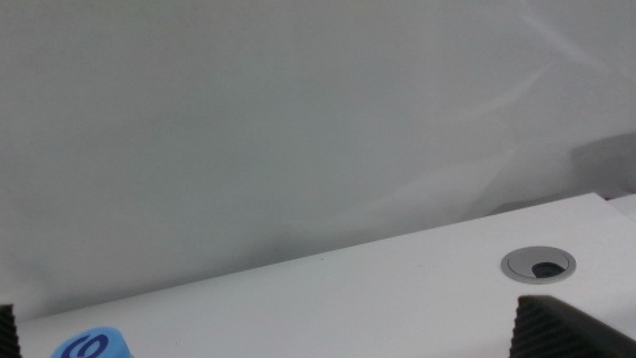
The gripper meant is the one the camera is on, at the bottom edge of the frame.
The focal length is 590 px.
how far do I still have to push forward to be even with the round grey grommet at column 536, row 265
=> Something like 33.3 cm.
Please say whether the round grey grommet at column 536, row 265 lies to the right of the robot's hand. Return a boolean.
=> True
